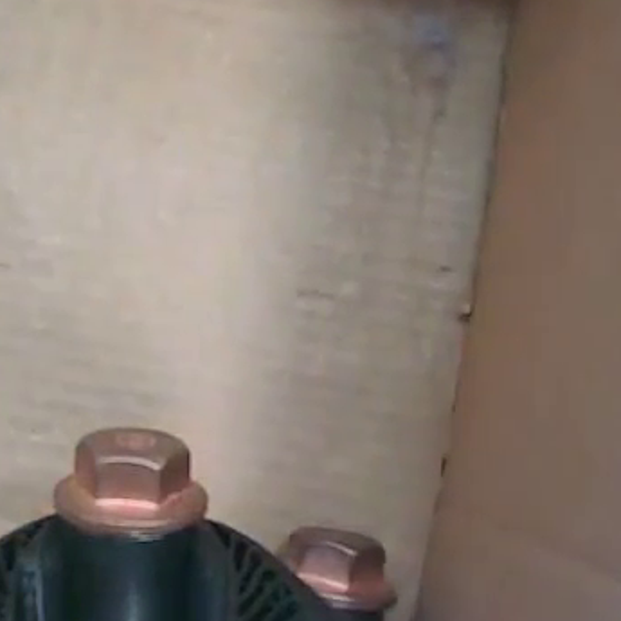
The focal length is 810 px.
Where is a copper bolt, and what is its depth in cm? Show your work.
Location: (341, 562)
Endpoints: (301, 528), (390, 603)
Span in pixels = √((390 − 301)² + (603 − 528)²) = 116 px
Actual span ≈ 2.0 cm
Distance = focal length × actual span ÷ span in pixels = 810 × 2.0 ÷ 116 = 14.0 cm
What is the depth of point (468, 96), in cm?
14.9
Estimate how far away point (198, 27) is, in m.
0.152
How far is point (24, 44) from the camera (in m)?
0.154
